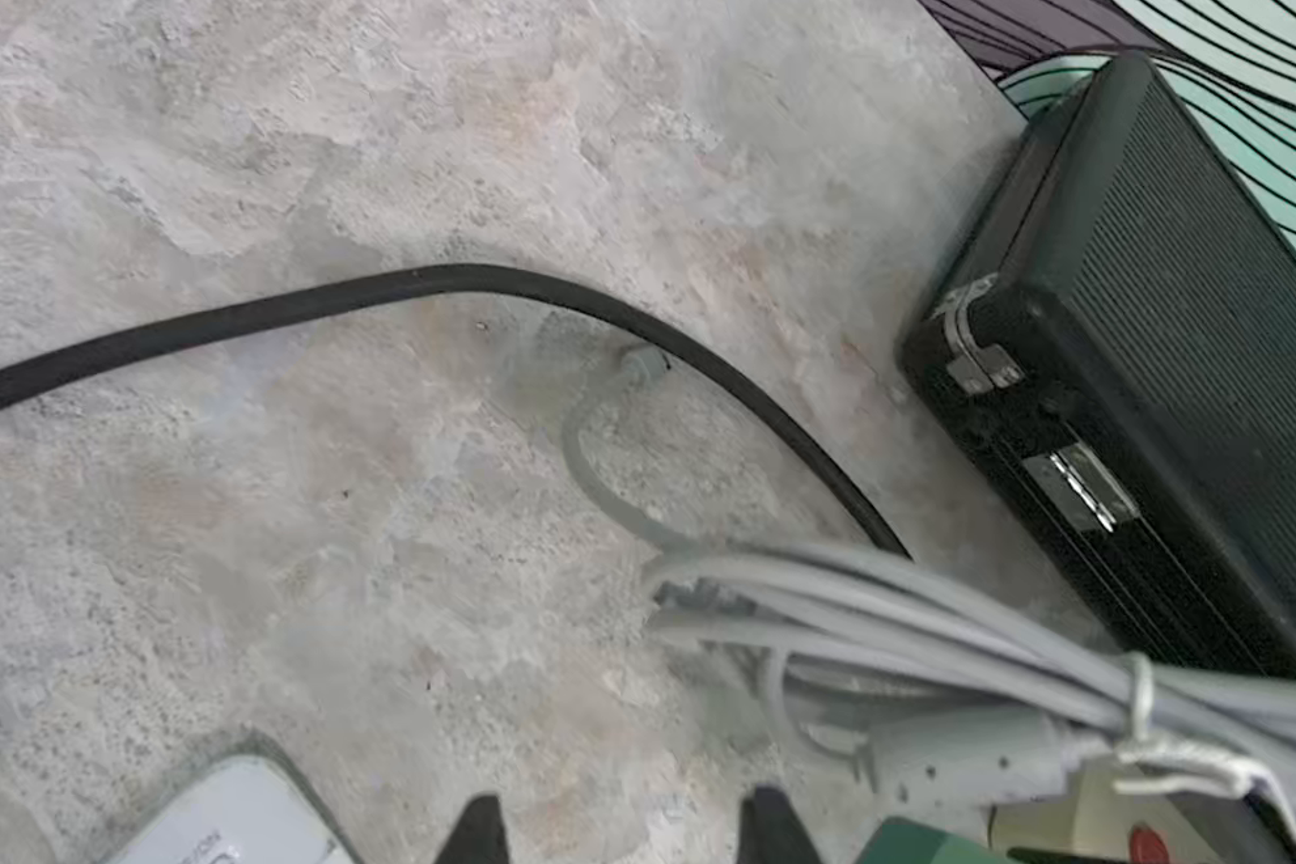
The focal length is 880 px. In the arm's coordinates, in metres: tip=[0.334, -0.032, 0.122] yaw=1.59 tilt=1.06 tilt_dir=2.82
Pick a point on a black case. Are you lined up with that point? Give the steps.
Black case: at (1134, 358)
Spot straight below the gripper: (340, 822)
Gap right in the image ≈ 0.228 m
Gap up in the image ≈ 0.129 m
Image right, in the arm's axes = (cos(yaw), sin(yaw)) = (cos(1.59), sin(1.59)) = (-0.019, 1.000)
Image up, in the arm's axes = (-sin(yaw), cos(yaw)) = (-1.000, -0.019)
Move = gap right · image right + gap up · image up = 0.228 · (-0.019, 1.000) + 0.129 · (-1.000, -0.019) = (-0.133, 0.226) m
Target = tip + move = (0.334, -0.032) + (-0.133, 0.226) = (0.201, 0.194) m
Distance to move = √((-0.133)² + 0.226²) = 0.262 m
Lined up (within 0.02 m)? 0.262 ≥ 0.02, so no
